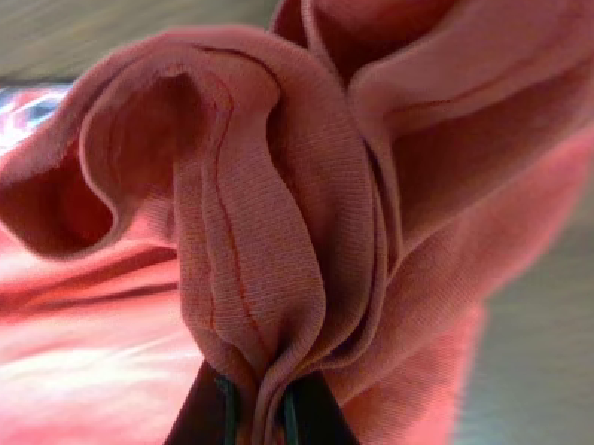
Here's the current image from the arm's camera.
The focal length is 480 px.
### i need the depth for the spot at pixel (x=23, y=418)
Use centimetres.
approx. 22.5 cm

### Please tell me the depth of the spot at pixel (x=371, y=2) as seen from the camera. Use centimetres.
approx. 15.4 cm

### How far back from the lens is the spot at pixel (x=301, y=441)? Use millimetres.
approx. 65 mm

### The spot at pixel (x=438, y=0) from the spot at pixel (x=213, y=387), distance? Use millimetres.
approx. 137 mm

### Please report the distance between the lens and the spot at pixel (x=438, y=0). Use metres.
approx. 0.155 m

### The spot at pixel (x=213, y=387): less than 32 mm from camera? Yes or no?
no

